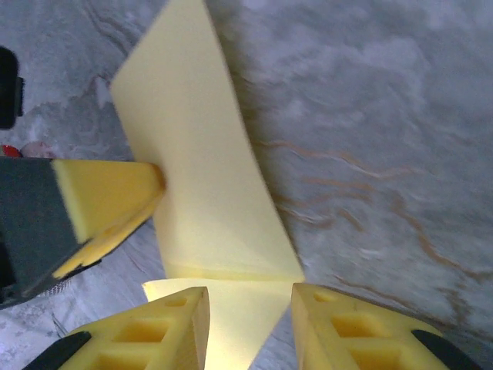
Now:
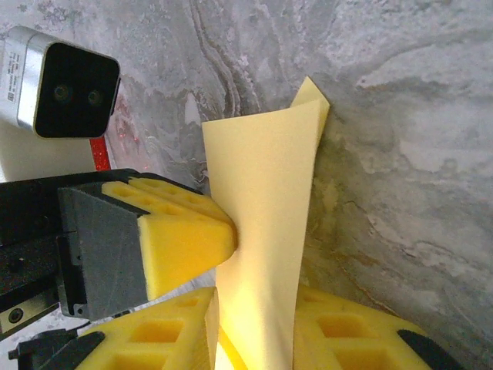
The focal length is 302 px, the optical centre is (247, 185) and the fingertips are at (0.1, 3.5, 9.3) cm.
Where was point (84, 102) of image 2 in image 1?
out of view
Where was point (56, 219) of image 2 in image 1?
out of view
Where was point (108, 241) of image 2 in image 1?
[26, 197]
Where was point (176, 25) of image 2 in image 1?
[72, 24]
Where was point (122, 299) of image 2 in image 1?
[51, 253]
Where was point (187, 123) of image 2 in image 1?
[101, 108]
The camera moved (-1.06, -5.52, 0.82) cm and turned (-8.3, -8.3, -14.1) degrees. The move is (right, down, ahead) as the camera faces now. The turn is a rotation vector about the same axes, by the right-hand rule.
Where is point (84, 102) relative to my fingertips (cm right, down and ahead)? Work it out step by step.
In image 1: out of view, so can't triangulate
Estimated depth: about 14.6 cm
Right of the camera = (x - centre x) * depth / focal length = (84 - 247) * 14.6 / 302 = -7.9 cm
Down from the camera = (y - centre y) * depth / focal length = (102 - 185) * 14.6 / 302 = -4.0 cm
Offset = (right, down, depth) - fingertips = (-7.9, -4.0, 14.6) - (0.1, 3.5, 9.3) = (-8.0, -7.5, 5.3) cm
Between the fingers? no
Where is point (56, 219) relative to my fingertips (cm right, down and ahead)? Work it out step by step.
In image 1: out of view, so can't triangulate
Estimated depth: about 13.4 cm
Right of the camera = (x - centre x) * depth / focal length = (56 - 247) * 13.4 / 302 = -8.5 cm
Down from the camera = (y - centre y) * depth / focal length = (219 - 185) * 13.4 / 302 = 1.5 cm
Offset = (right, down, depth) - fingertips = (-8.5, 1.5, 13.4) - (0.1, 3.5, 9.3) = (-8.6, -2.0, 4.1) cm
Between the fingers? no
